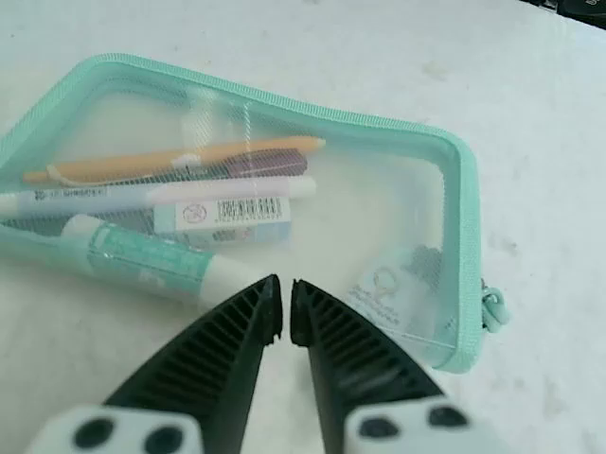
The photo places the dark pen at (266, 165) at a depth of 8.2 inches.
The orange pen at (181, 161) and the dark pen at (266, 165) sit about 1.6 inches from each other.
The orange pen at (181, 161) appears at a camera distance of 8.0 inches.
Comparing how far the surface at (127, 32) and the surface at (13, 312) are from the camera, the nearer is the surface at (13, 312).
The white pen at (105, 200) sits 7.0 inches from the camera.
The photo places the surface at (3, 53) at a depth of 9.3 inches.
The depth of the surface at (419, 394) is 3.3 inches.
